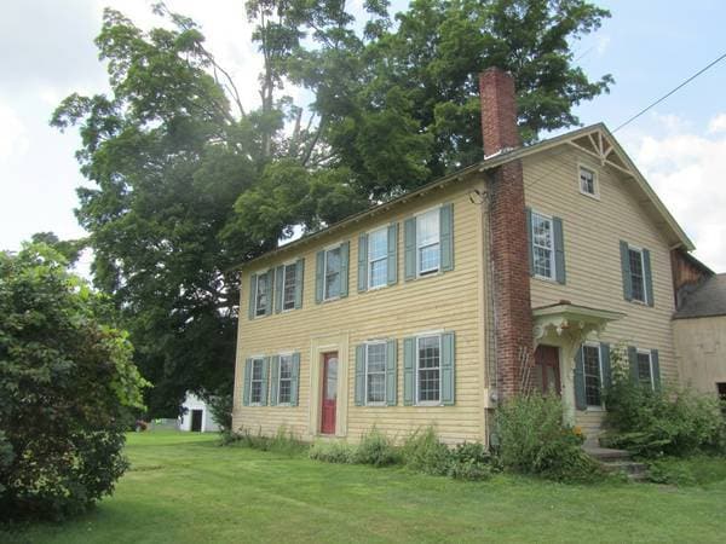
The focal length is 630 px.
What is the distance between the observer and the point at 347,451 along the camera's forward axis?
13.5 metres

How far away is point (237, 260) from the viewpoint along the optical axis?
2291 cm

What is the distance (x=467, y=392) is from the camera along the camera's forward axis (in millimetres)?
12102

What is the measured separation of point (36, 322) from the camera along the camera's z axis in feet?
21.2

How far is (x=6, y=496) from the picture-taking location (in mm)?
6758

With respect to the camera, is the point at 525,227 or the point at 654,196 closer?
the point at 525,227

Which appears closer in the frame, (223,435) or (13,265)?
(13,265)

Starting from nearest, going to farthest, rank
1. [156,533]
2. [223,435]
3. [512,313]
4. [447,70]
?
1. [156,533]
2. [512,313]
3. [223,435]
4. [447,70]

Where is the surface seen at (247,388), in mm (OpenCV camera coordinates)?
(-3590, 3627, 19547)

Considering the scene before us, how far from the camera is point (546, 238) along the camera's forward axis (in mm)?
13484

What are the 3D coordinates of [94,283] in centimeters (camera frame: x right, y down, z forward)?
(-939, 40, 2205)

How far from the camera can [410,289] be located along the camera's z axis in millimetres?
13977

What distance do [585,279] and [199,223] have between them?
45.5ft

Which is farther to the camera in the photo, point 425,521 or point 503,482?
point 503,482

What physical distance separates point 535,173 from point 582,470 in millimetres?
6415

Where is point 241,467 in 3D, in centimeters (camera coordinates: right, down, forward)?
(-237, 381, 1227)

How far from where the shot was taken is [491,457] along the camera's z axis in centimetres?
1107

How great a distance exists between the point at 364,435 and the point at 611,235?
774 centimetres

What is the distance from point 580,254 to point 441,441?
542cm

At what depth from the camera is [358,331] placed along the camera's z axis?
15273 millimetres

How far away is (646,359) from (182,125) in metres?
17.5

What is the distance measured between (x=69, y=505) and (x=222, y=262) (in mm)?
16148

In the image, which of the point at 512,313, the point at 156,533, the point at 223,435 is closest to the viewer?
the point at 156,533
